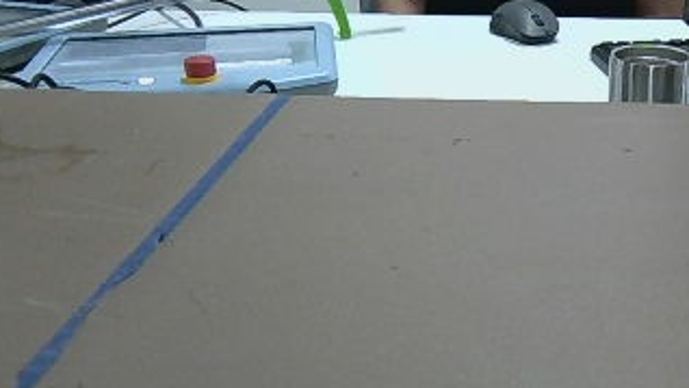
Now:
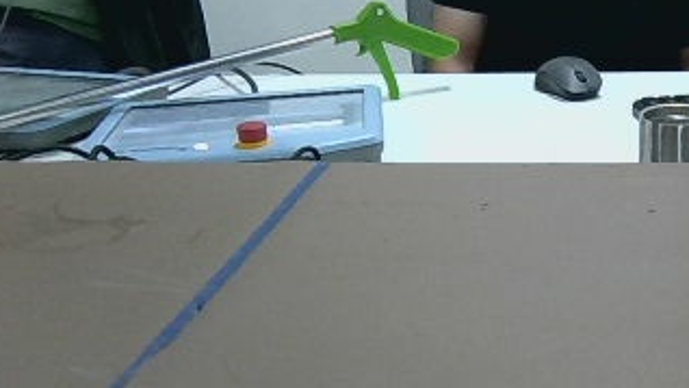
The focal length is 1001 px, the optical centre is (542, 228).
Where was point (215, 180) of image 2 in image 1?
[169, 111]
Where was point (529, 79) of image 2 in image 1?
[485, 21]
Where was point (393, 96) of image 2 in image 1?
[344, 35]
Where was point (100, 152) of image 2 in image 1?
[41, 81]
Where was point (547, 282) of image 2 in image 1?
[525, 219]
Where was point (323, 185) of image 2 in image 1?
[286, 117]
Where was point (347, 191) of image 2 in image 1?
[312, 124]
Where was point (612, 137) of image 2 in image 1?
[571, 81]
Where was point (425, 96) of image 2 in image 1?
[378, 36]
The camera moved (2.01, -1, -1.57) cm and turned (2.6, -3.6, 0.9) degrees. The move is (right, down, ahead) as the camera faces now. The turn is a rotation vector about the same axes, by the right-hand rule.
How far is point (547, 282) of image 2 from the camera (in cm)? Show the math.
In image 1: (525, 219)
Lens distortion: small
With the camera's turn undone = (525, 219) rotated by (-2.6, 3.6, -0.9) degrees = (588, 264)
Parallax in x = 588 - 547 = 41 px
Pixels from centre = 588 - 542 = 46 px
Depth = (focal length × move right - pixels from centre × move ahead) / parallax = (1001 × 2.01 - 46 × (-1.57)) / 41 = (2012.01 - (-72.22)) / 41 = 2084.23 / 41 = 50.8 cm
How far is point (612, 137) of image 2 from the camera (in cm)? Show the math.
In image 1: (571, 81)
Lens distortion: small
With the camera's turn undone = (571, 81) rotated by (-2.6, 3.6, -0.9) degrees = (632, 126)
Parallax in x = 632 - 612 = 20 px
Pixels from centre = 632 - 542 = 90 px
Depth = (focal length × move right - pixels from centre × move ahead) / parallax = (1001 × 2.01 - 90 × (-1.57)) / 20 = (2012.01 - (-141.3)) / 20 = 2153.31 / 20 = 107.7 cm
